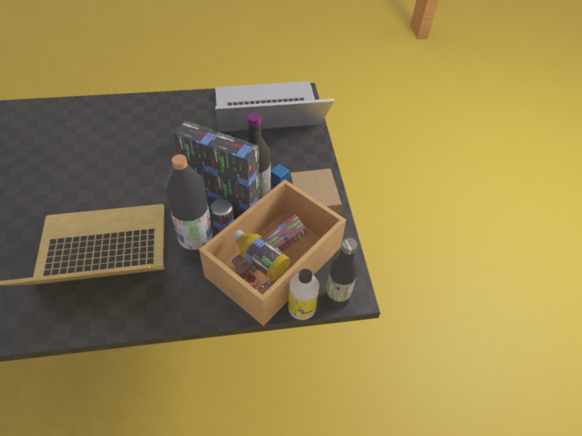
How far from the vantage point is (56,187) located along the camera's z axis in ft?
4.360

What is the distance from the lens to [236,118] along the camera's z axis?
138.8cm

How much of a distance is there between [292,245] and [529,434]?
3.614 feet

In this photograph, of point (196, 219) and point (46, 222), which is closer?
point (196, 219)

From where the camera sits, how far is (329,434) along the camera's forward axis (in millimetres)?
1559

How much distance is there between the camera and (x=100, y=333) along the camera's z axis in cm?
106.1

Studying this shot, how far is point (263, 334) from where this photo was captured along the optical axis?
177.3 centimetres

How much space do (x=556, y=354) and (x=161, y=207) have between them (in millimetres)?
1547

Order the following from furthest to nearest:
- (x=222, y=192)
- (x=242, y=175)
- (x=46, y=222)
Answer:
(x=46, y=222) > (x=222, y=192) > (x=242, y=175)

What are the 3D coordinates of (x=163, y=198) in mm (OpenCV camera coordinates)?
(-362, -55, 1317)

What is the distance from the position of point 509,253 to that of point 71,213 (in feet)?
5.753

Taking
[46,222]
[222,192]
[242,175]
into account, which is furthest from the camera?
[46,222]

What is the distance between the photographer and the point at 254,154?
3.456 ft

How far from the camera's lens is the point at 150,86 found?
270.3 centimetres

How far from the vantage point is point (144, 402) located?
1.602 meters

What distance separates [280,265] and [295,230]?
4.56 inches

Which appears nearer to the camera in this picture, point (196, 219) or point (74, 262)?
point (196, 219)

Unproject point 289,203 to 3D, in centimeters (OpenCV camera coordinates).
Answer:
(-0.3, -3.8, 125.2)

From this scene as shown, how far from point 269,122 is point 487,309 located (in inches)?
45.90

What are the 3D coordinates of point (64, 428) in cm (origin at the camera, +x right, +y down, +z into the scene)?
(-75.2, 69.9, 154.3)

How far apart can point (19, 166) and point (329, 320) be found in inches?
40.01

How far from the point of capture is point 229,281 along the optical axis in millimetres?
1060
